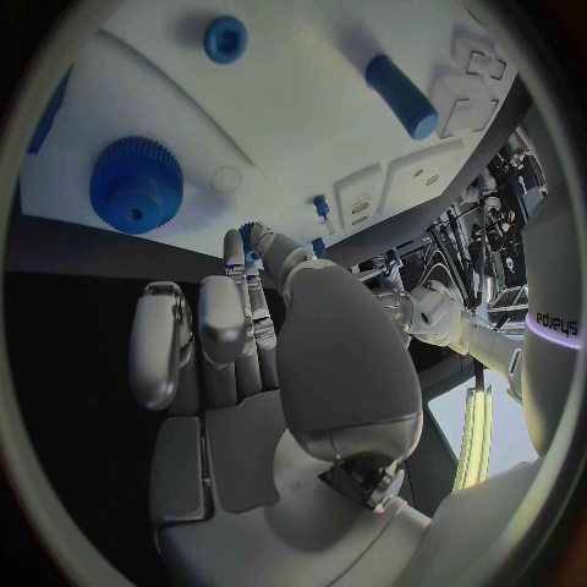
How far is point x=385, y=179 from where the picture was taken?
It's about 6.2 in away.
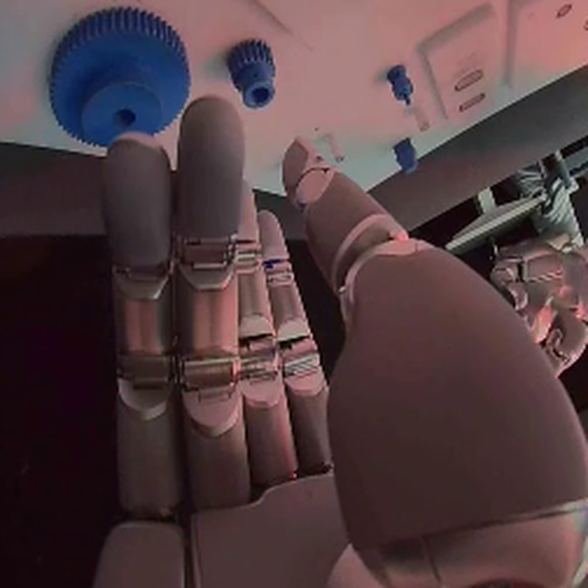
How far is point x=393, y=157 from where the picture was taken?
It's about 11.9 in away.
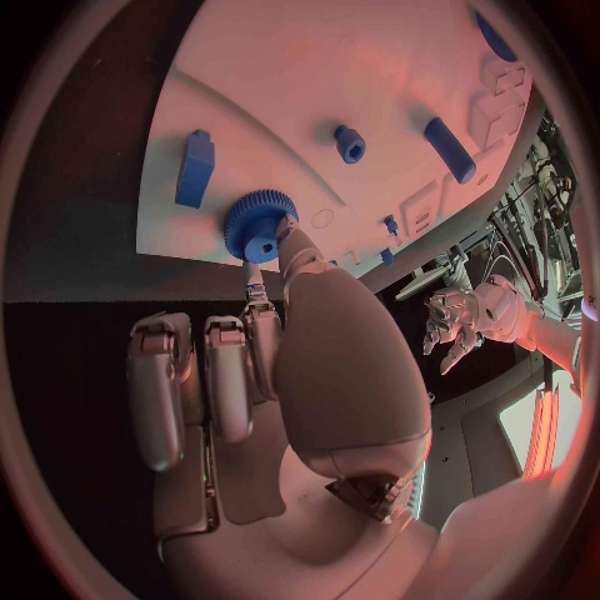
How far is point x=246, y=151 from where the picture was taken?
It's about 3.0 in away.
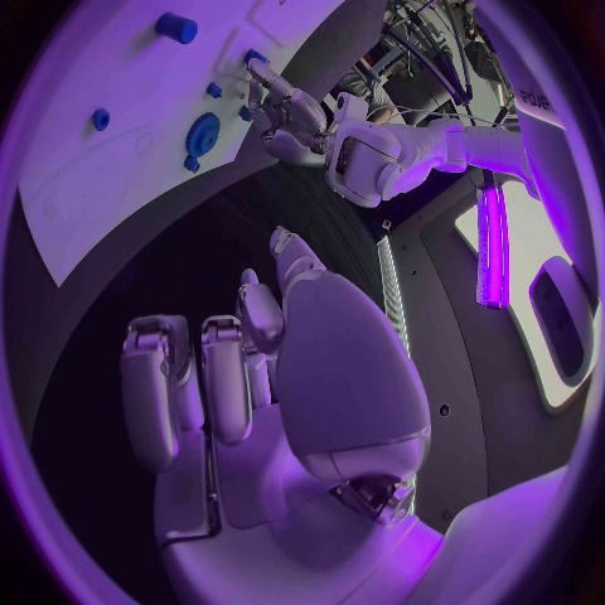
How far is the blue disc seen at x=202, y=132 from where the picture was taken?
It's about 6.8 in away.
